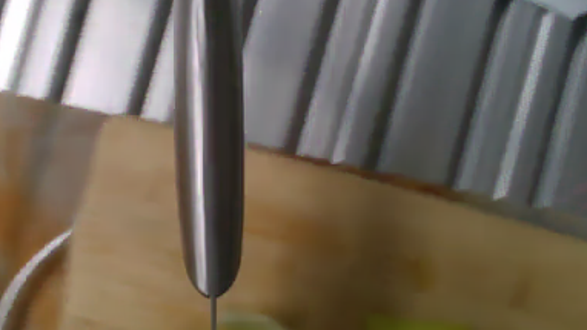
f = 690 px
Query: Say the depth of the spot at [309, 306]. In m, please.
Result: Maybe 0.314 meters.
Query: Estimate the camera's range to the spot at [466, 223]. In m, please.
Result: It's roughly 0.322 meters from the lens.
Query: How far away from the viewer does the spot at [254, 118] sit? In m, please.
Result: It's roughly 0.334 meters from the lens.
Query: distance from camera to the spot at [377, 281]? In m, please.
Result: Looks like 0.317 meters.
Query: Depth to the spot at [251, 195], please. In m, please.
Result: 0.314 meters from the camera.
